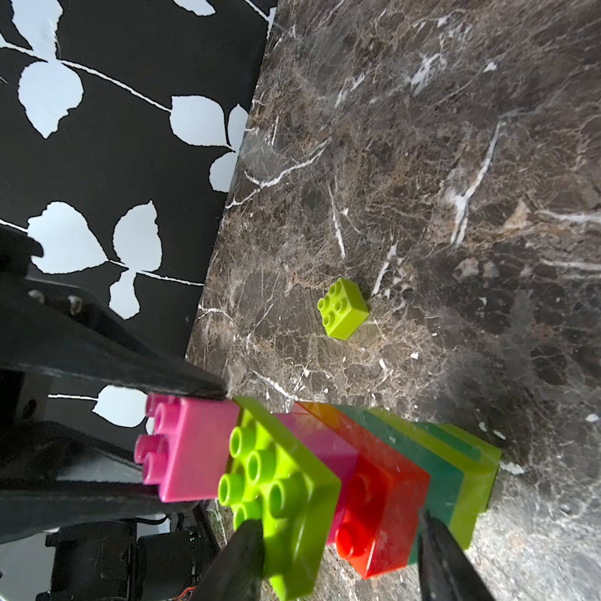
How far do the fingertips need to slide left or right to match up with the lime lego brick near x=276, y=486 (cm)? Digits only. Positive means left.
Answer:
1.7
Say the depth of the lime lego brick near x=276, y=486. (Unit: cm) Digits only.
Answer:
9.6
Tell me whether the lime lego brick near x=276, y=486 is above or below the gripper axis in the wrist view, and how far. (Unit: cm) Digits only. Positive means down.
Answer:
-0.9
